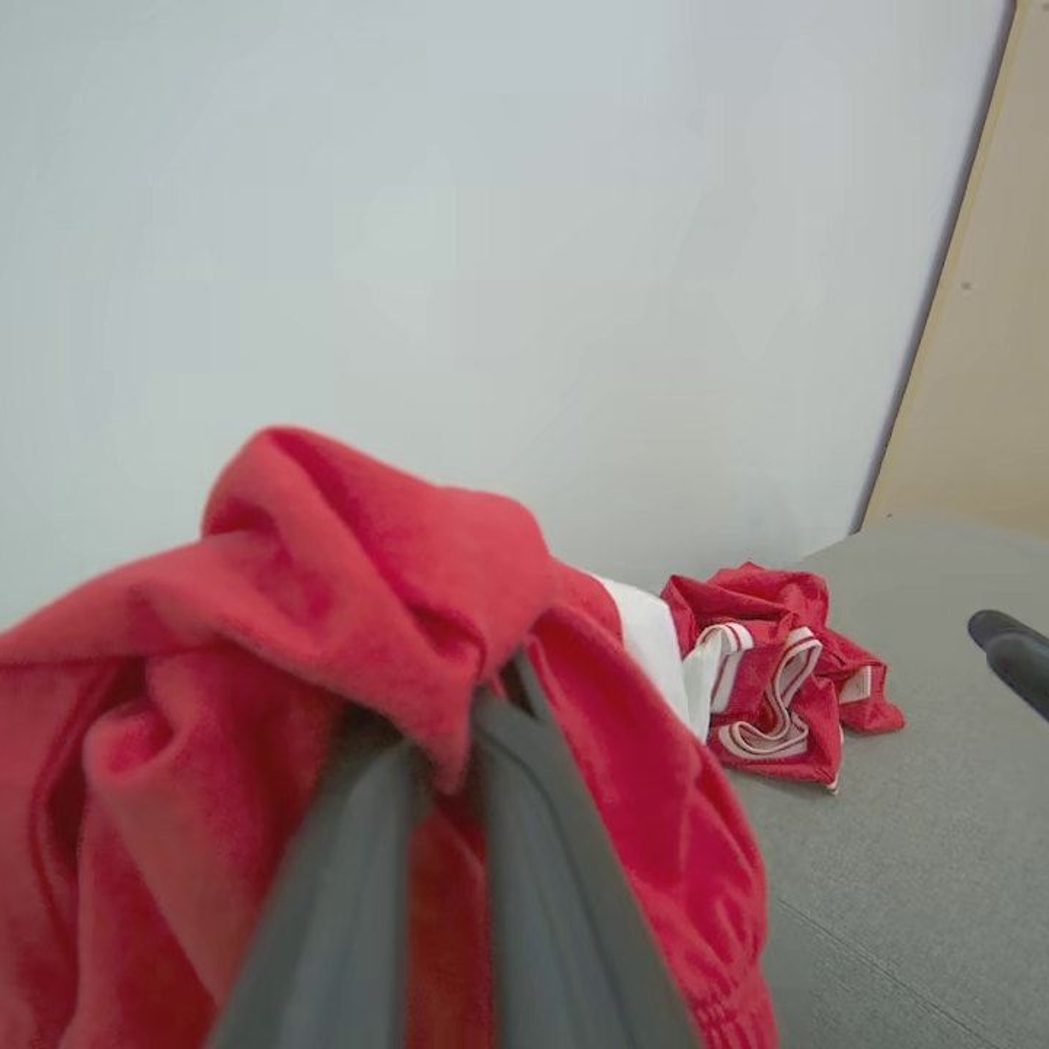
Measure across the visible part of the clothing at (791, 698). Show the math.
True size ≈ 17.5 cm
Opposite edges: (742, 565), (824, 785)
Size in the image = √((824 - 742)² + (785 - 565)²) = 235 px
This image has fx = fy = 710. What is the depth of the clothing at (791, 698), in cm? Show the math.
Distance from the camera = focal length · true size / size in the image = 710 · 17.5 / 235 = 52.9 cm
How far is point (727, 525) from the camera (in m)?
1.205
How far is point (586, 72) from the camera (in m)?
0.692
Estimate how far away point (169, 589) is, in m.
0.082
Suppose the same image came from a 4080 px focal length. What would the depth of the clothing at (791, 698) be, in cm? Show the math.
Distance from the camera = focal length · true size / size in the image = 4080 · 17.5 / 235 = 303.8 cm
